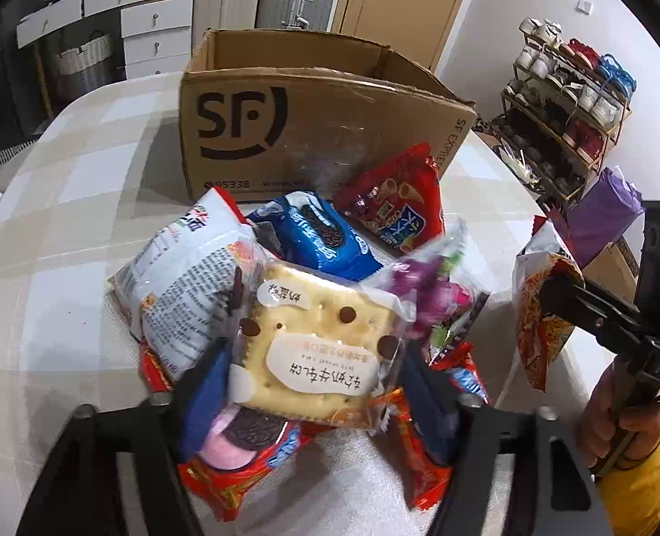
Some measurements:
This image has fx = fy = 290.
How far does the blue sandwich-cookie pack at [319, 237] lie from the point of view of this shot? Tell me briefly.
0.140 metres or so.

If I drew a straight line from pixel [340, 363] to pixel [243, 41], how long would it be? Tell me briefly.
About 0.279 metres apart.

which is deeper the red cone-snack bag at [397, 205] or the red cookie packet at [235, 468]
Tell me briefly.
The red cone-snack bag, I'd say.

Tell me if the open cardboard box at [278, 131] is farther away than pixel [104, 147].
Nope.

